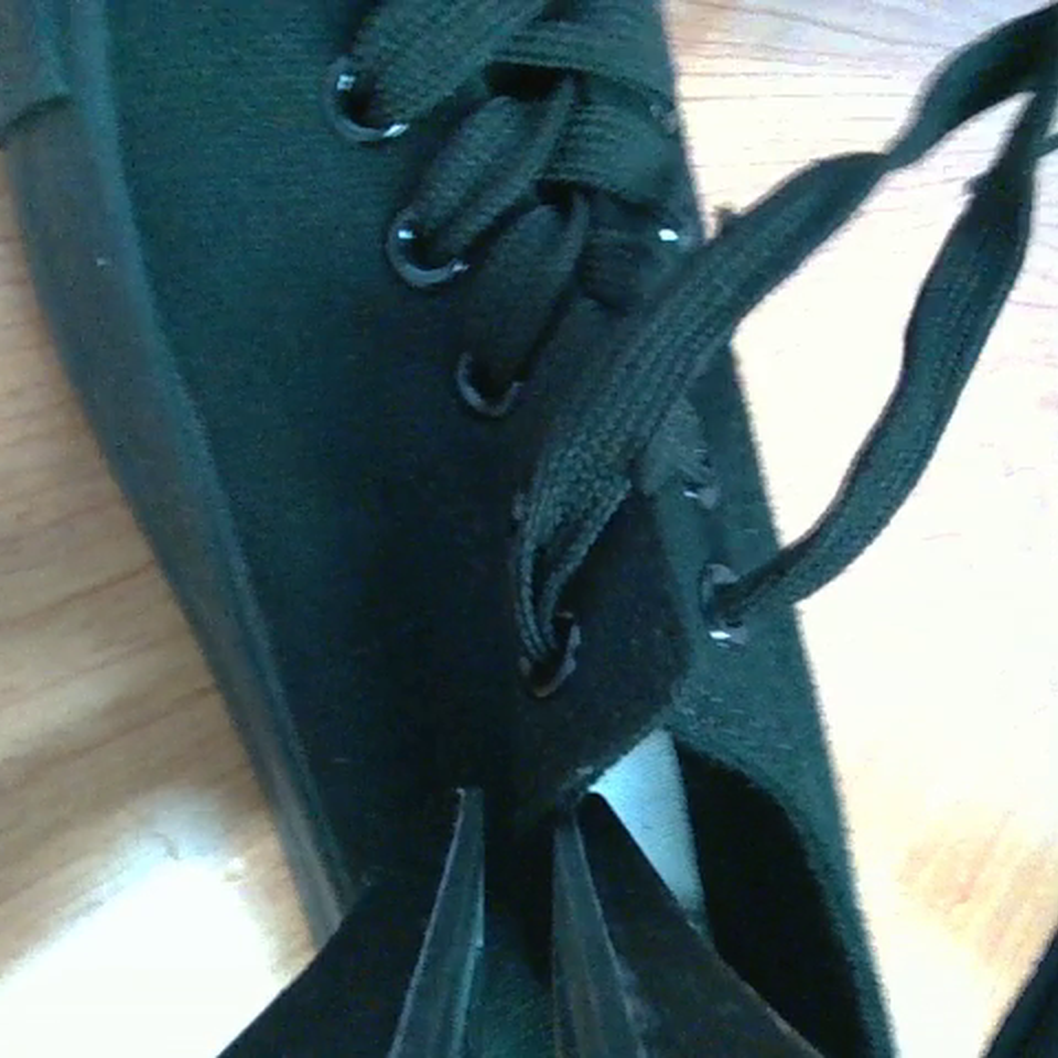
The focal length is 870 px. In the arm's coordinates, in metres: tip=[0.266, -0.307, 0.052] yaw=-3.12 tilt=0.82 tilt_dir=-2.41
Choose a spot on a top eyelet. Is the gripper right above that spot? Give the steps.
Top eyelet: pixel (340, 87)
Going straight down, the gripper lands at: (518, 843)
Error right in the image ≈ -0.010 m
Error up in the image ≈ 0.095 m
Image right, in the arm's axes = (cos(yaw), sin(yaw)) = (cos(-3.12), sin(-3.12)) = (-1.000, -0.022)
Image up, in the arm's axes = (-sin(yaw), cos(yaw)) = (0.022, -1.000)
Move = error right × image right + error up × image up = -0.010 × (-1.000, -0.022) + 0.095 × (0.022, -1.000) = (0.012, -0.095) m
Target = tip + move = (0.266, -0.307) + (0.012, -0.095) = (0.278, -0.402) m
Length of the move = √(0.012² + (-0.095)²) = 0.096 m
Lined up (within 0.02 m)? 0.096 ≥ 0.02, so no
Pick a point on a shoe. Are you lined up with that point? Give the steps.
Shoe: pixel (395, 314)
Going straight down, the gripper lands at: (518, 843)
Error right in the image ≈ -0.002 m
Error up in the image ≈ 0.066 m
Image right, in the arm's axes = (cos(yaw), sin(yaw)) = (cos(-3.12), sin(-3.12)) = (-1.000, -0.022)
Image up, in the arm's axes = (-sin(yaw), cos(yaw)) = (0.022, -1.000)
Move = error right × image right + error up × image up = -0.002 × (-1.000, -0.022) + 0.066 × (0.022, -1.000) = (0.003, -0.066) m
Target = tip + move = (0.266, -0.307) + (0.003, -0.066) = (0.269, -0.373) m
Length of the move = √(0.003² + (-0.066)²) = 0.066 m
Lined up (within 0.02 m)? 0.066 ≥ 0.02, so no
